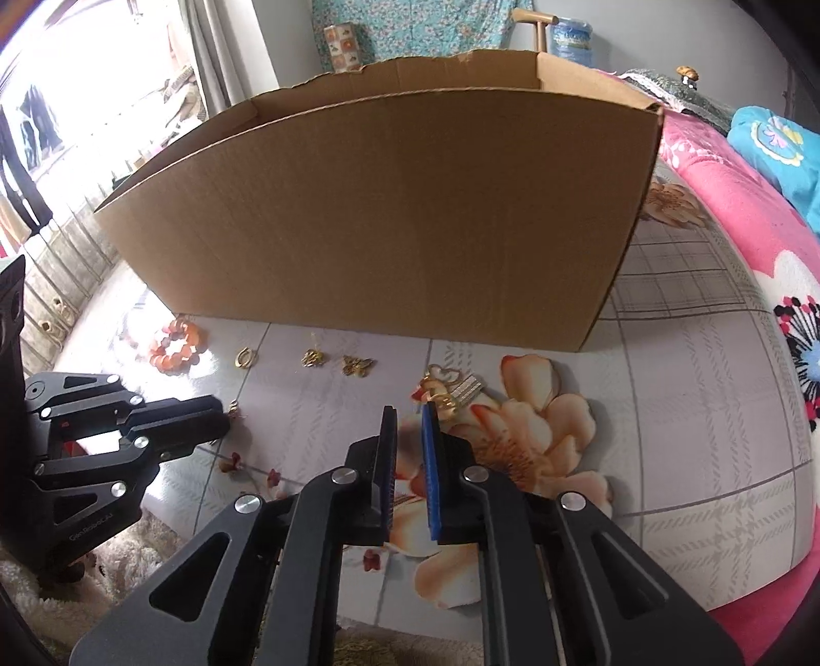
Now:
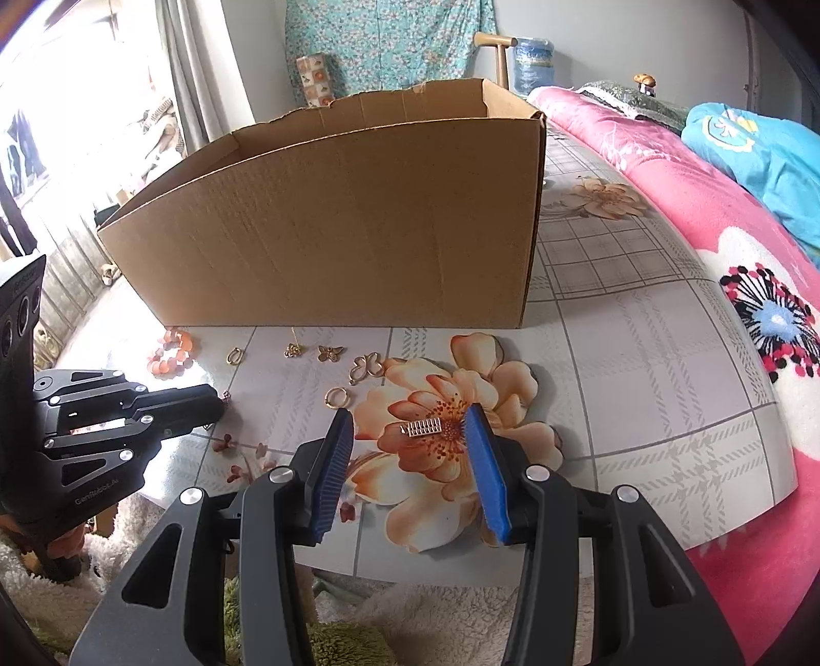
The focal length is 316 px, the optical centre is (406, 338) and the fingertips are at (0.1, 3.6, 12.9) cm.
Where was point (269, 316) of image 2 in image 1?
[285, 313]
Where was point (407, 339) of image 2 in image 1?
[449, 356]
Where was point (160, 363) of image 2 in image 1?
[164, 358]
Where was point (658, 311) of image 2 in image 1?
[721, 346]
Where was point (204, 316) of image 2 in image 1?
[212, 306]
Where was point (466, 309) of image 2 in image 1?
[524, 323]
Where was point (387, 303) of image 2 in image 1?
[429, 308]
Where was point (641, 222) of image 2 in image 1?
[704, 233]
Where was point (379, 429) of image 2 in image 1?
[412, 468]
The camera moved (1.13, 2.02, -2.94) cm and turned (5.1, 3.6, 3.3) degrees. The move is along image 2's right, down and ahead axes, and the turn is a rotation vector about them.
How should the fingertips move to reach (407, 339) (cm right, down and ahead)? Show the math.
Same point in image 1: (449, 356)
Lens distortion: small
With the camera's turn undone = (449, 356) rotated by (-5.1, -3.6, -3.3) degrees = (431, 382)
Disparity in y = 382 − 339 = 43 px
Pixels from centre = 382 − 338 = 44 px
Depth = (focal length × move down − pixels from centre × move ahead) / disparity = (316 × 2.02 − 44 × (-2.94)) / 43 = (638.32 − (-129.36)) / 43 = 767.68 / 43 = 17.9 cm
Right of the camera = (x − centre x) × depth / focal length = (407 − 406) × 17.9 / 316 = 0.1 cm
Down from the camera = (y − centre y) × depth / focal length = (339 − 338) × 17.9 / 316 = 0.1 cm
Offset = (right, down, depth) − fingertips = (0.1, 0.1, 17.9) − (0.1, 3.6, 12.9) = (0.0, -3.5, 5.0) cm
Between the fingers? no
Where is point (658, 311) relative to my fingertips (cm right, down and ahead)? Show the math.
Same point in image 1: (721, 346)
Lens distortion: too large to triangulate
Depth by eye ≈ 14.2 cm
Right of the camera ≈ 14.9 cm
Down from the camera ≈ -1.6 cm
Offset = (right, down, depth) − fingertips = (14.9, -1.6, 14.2) − (0.1, 3.6, 12.9) = (14.8, -5.2, 1.3) cm
Between the fingers? no
